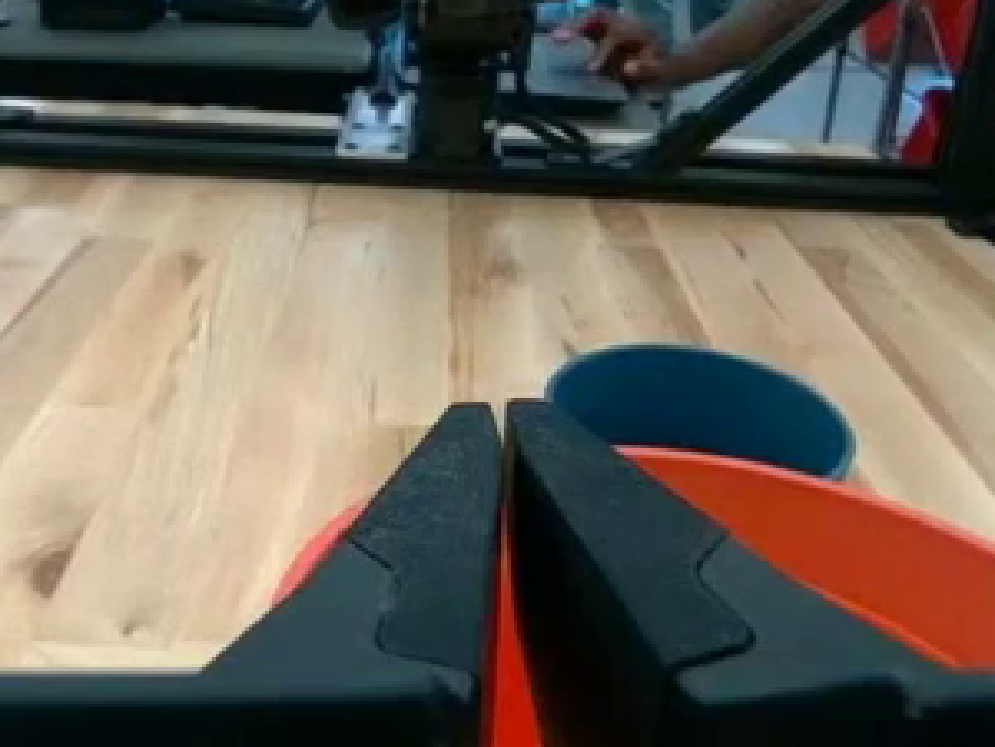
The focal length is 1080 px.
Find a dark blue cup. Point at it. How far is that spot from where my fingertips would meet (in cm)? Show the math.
Where the fingertips would meet: at (507, 454), depth ≈ 11.0 cm
Dark blue cup: at (681, 400), depth ≈ 31.5 cm
Forward = object depth - fingertip depth = 31.5 - 11.0 = 20.5 cm
Right of the fingertips ≈ 7.0 cm
Down from the fingertips ≈ 2.0 cm
Straight-line distance = √(forward² + right² + down²) = √(20.5² + 7.0² + 2.0²) = 21.8 cm
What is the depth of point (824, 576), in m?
0.222
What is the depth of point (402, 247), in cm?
65.2
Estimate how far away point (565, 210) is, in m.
0.731
